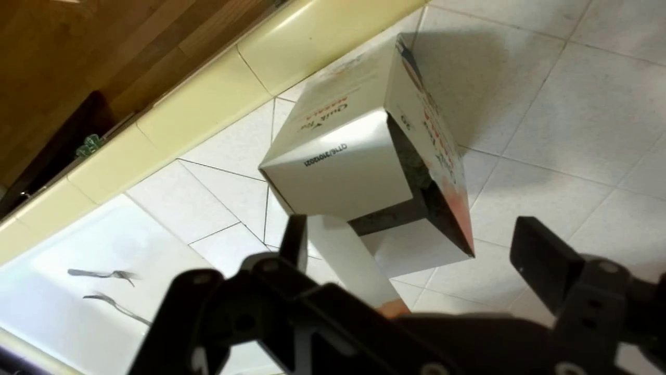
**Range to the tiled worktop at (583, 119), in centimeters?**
around 31.8cm

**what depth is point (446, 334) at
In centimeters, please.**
around 9.0cm

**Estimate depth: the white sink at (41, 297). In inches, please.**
around 37.9in

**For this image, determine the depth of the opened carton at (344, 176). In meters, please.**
around 0.233m

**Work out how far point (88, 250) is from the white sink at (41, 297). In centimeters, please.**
around 21.7cm

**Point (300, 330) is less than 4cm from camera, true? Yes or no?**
no

